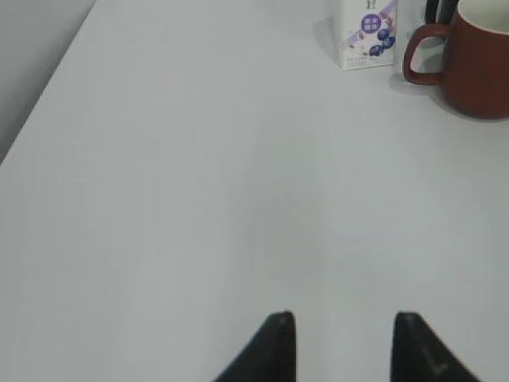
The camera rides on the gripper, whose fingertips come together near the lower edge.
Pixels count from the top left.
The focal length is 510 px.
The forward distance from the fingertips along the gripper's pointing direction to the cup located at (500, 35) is 31.4 centimeters.
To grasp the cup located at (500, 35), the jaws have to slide right.
